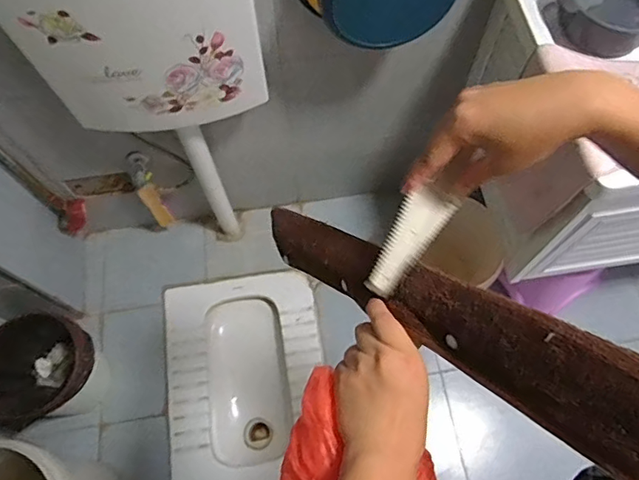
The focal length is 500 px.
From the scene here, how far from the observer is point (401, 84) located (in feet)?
3.759

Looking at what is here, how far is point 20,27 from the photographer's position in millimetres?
723

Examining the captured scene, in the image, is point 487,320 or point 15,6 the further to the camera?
point 15,6

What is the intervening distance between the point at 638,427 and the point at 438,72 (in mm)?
995

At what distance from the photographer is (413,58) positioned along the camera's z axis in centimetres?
107.2

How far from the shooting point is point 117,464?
1273 millimetres

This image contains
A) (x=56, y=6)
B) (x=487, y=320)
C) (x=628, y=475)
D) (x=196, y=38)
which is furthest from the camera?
(x=196, y=38)

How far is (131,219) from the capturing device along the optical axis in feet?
4.900

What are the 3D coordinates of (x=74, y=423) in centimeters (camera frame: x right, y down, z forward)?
(-64.1, 47.9, 131.2)

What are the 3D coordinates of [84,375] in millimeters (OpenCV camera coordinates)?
(-540, 310, 1149)

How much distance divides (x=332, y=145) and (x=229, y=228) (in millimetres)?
388

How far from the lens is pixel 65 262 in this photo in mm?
1422

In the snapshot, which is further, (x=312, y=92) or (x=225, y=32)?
(x=312, y=92)

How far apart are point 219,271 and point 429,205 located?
1.108 meters

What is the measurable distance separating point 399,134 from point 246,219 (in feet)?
1.807

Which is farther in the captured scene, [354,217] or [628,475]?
[354,217]

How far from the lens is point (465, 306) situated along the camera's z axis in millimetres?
357

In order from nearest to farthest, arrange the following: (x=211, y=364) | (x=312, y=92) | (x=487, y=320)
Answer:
1. (x=487, y=320)
2. (x=312, y=92)
3. (x=211, y=364)

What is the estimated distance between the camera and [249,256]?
149.9cm

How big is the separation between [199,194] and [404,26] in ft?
2.530

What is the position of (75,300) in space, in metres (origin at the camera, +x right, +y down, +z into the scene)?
(-0.692, 0.171, 1.417)

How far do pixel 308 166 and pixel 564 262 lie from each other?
71.1 centimetres

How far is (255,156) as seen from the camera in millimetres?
1329
